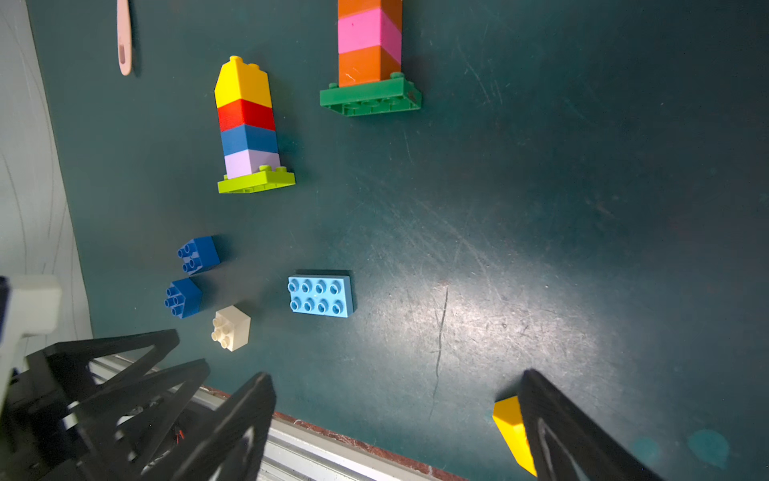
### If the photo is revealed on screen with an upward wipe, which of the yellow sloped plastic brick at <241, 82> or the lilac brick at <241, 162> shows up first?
the lilac brick

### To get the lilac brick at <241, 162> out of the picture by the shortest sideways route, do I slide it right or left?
left

